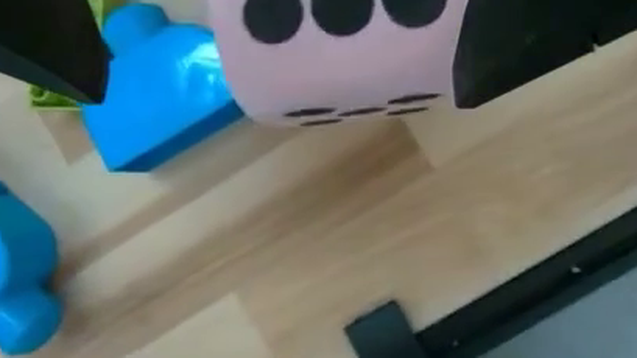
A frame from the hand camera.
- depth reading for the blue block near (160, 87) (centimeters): 19.3
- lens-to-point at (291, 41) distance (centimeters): 13.8
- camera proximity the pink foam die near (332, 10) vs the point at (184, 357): pink foam die near (332, 10)
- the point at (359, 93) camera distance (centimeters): 14.3
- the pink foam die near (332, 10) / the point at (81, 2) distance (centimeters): 6.3
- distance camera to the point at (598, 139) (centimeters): 19.9
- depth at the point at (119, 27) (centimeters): 20.1
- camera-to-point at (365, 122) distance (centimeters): 21.1
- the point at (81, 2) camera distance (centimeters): 9.7
